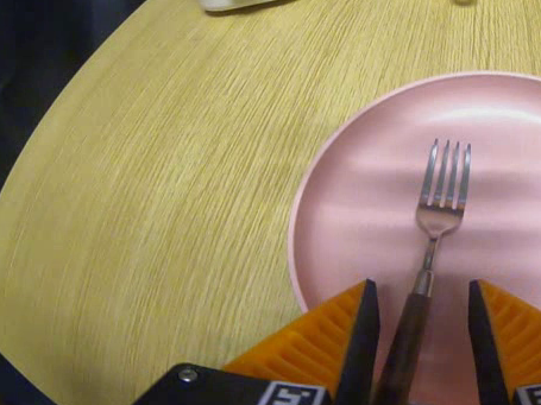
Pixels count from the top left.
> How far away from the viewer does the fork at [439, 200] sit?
0.191 m
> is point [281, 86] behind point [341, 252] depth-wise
Yes
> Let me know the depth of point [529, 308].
0.108 m
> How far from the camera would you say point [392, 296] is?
0.178 m
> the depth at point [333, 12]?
0.318 m
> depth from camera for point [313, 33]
0.309 m
